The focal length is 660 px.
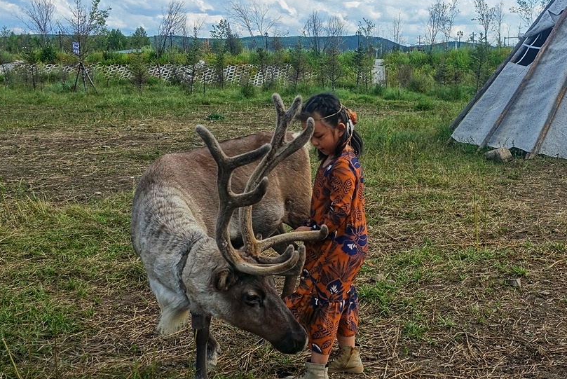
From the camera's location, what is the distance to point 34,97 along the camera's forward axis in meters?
20.4

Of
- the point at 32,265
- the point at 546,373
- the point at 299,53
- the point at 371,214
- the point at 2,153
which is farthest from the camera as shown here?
the point at 299,53

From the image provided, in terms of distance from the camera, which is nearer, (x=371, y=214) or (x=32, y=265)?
(x=32, y=265)

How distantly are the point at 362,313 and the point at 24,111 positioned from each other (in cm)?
1499

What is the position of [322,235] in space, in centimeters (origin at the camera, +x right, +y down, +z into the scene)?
(21, 24, 354)

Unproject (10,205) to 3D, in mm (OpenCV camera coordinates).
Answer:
(-2939, 182, 7792)

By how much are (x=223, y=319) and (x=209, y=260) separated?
31 cm

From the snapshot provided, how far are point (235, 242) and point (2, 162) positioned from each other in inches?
320

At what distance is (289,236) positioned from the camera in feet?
11.3

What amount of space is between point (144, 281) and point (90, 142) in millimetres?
7654

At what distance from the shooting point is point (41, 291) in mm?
5375

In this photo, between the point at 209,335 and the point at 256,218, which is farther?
the point at 256,218

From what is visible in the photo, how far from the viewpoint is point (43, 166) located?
10389 millimetres

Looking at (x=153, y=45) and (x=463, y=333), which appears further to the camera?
(x=153, y=45)

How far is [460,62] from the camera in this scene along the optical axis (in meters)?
28.9

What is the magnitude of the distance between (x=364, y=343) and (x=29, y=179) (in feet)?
21.5

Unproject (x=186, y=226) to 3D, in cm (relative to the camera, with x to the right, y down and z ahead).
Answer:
(-52, 21, 380)

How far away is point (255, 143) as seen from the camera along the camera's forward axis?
16.2 feet

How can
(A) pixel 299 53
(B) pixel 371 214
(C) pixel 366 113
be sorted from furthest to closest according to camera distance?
(A) pixel 299 53
(C) pixel 366 113
(B) pixel 371 214

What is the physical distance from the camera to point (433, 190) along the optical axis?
7.90 metres

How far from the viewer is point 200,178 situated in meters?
4.53

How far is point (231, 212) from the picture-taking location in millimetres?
3395

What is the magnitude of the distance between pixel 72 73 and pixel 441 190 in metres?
22.6
